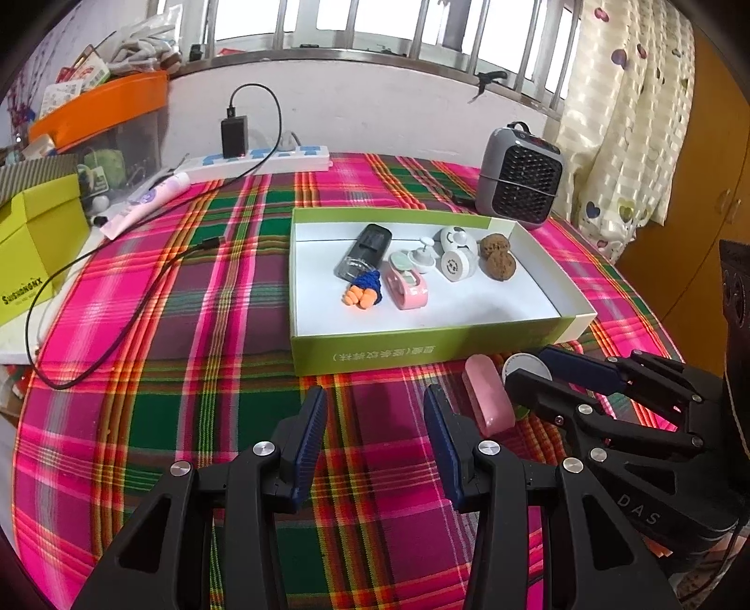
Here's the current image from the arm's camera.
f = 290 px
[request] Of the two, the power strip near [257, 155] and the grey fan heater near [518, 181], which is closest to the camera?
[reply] The grey fan heater is nearer.
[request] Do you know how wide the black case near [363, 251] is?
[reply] Just about 2.8 centimetres.
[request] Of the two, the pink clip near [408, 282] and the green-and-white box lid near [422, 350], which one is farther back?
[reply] The pink clip is the more distant one.
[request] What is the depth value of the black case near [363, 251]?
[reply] It's 21.7 centimetres away.
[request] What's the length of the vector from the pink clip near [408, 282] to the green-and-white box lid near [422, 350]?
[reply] 6.2 centimetres or so.
